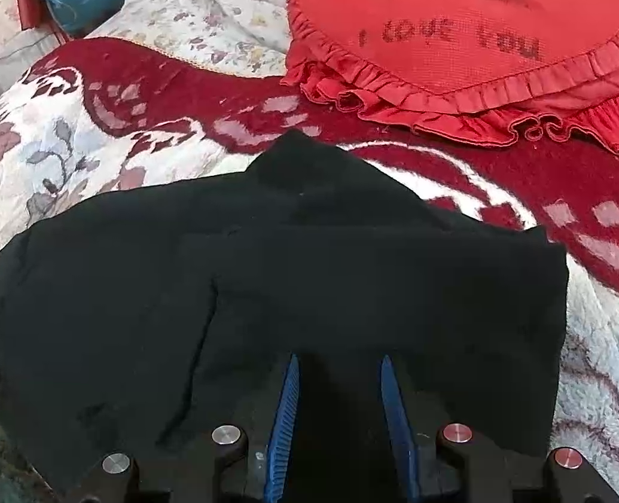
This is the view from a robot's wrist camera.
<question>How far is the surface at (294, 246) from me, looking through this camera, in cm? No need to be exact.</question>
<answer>Roughly 14 cm from the viewpoint.</answer>
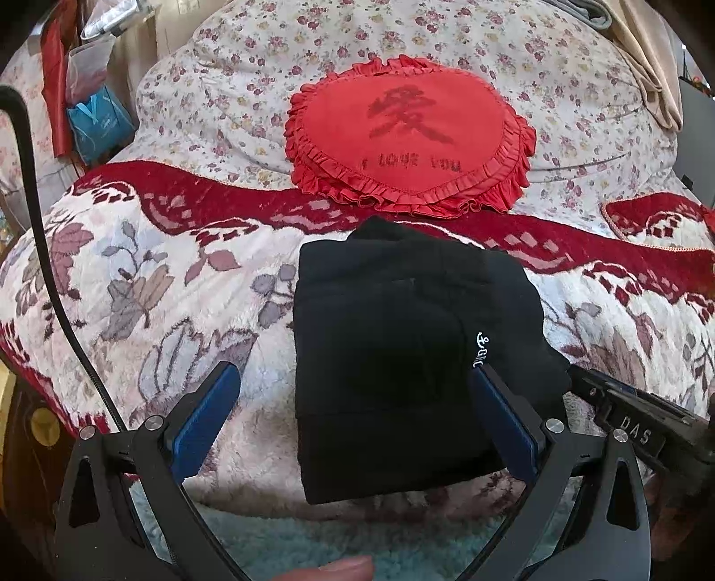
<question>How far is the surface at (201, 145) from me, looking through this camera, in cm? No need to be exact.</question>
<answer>Roughly 50 cm from the viewpoint.</answer>
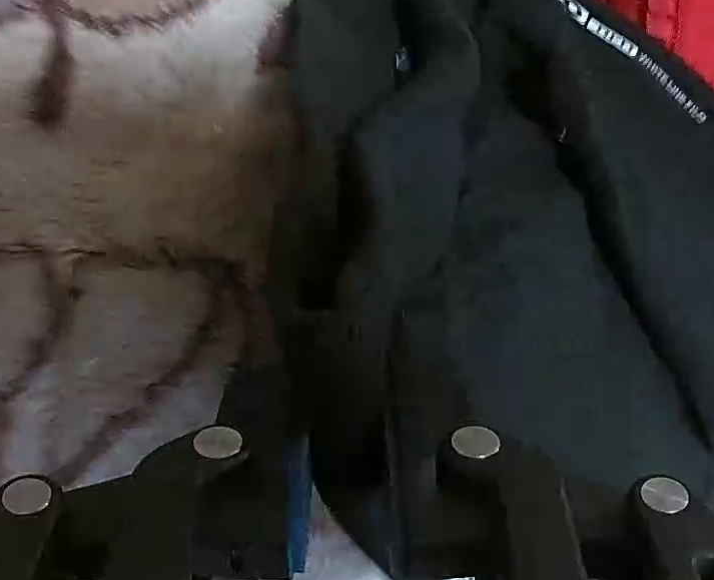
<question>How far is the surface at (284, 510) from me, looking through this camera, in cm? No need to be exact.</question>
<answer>Roughly 8 cm from the viewpoint.</answer>
